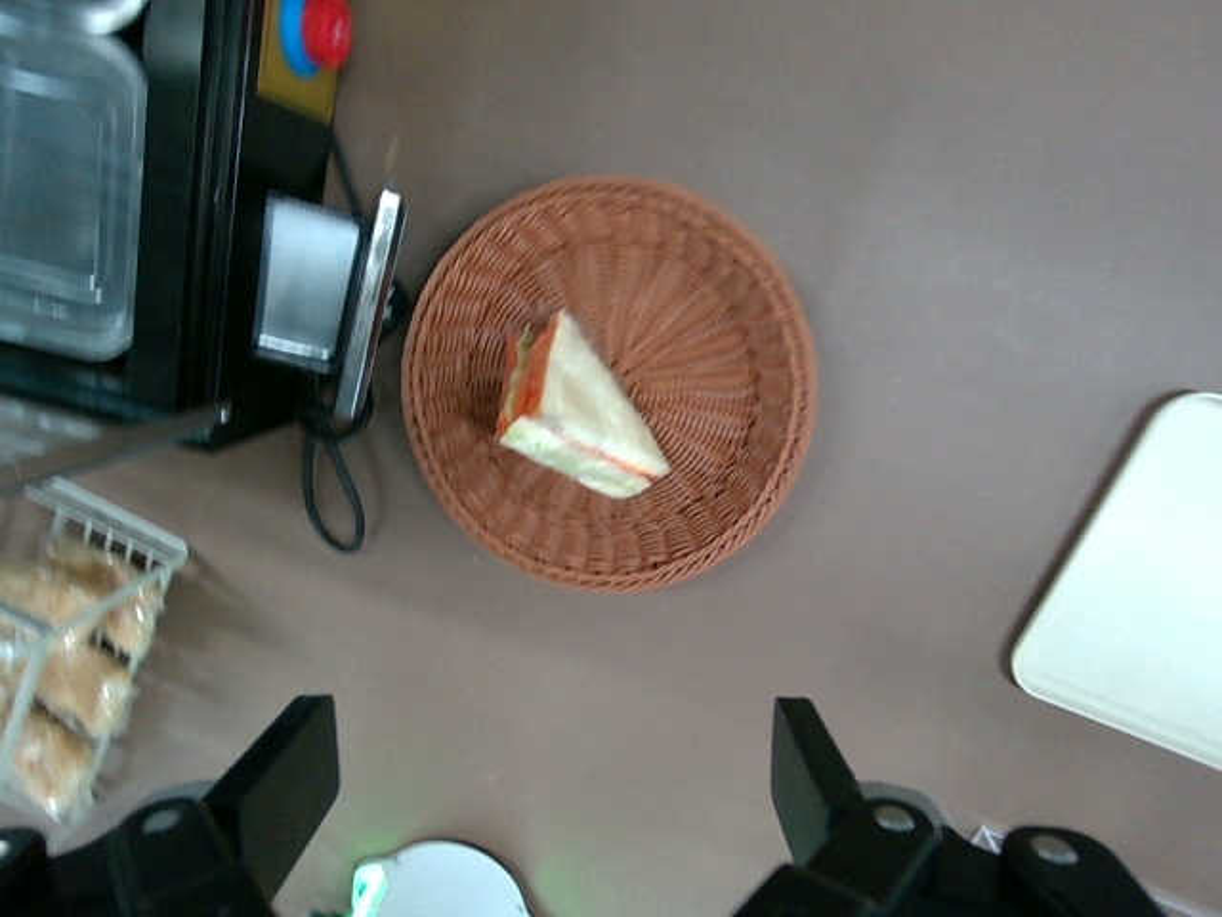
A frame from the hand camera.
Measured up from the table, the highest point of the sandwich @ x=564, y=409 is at 134 millimeters.
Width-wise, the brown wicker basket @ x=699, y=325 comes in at 288 millimeters.
